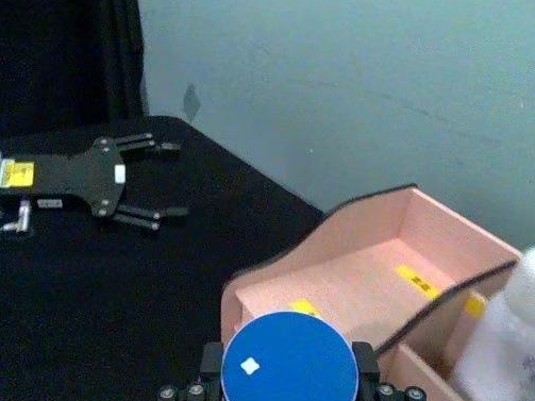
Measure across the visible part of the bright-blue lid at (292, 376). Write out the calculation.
True size ≈ 4.6 cm
Endpoints: (222, 376), (356, 376)
Size in the image = 356 − 222 = 134 px
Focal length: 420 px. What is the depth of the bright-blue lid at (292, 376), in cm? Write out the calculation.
Distance = focal length × true size / size in the image = 420 × 4.6 / 134 = 14.4 cm
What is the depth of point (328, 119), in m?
0.53
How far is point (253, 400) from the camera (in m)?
0.14
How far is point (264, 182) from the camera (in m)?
0.65
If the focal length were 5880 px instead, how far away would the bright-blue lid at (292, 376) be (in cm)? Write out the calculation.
Distance = focal length × true size / size in the image = 5880 × 4.6 / 134 = 201.9 cm
